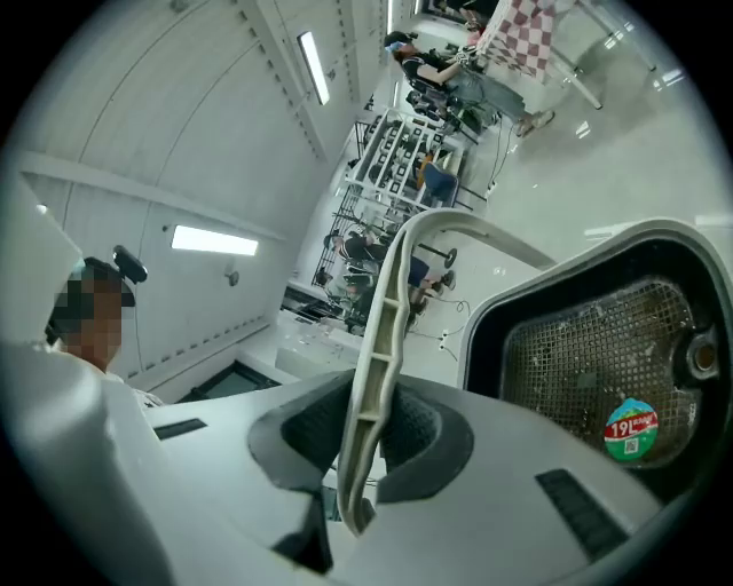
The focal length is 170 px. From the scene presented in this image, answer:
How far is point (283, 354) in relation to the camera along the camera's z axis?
1945 millimetres
